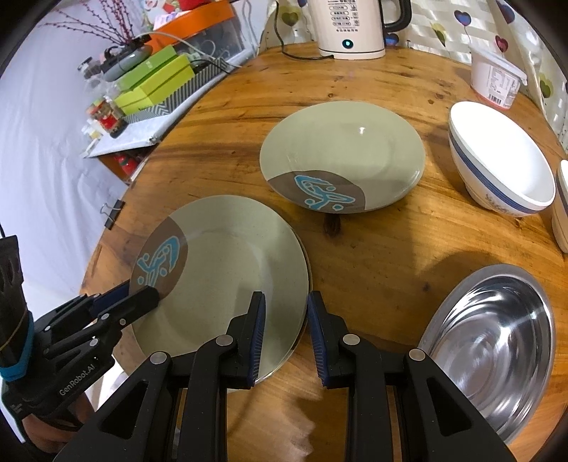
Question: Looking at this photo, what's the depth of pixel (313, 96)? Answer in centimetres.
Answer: 25.1 centimeters

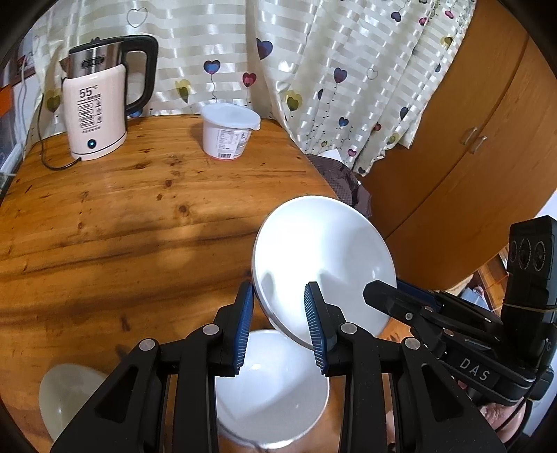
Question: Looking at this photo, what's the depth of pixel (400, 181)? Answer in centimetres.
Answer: 87.2 centimeters

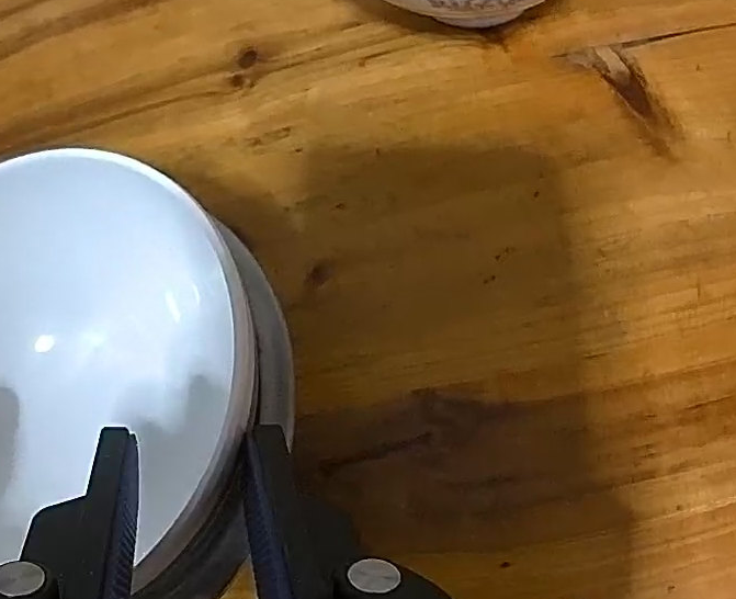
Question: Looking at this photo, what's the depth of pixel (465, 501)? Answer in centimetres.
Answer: 16.0 centimeters

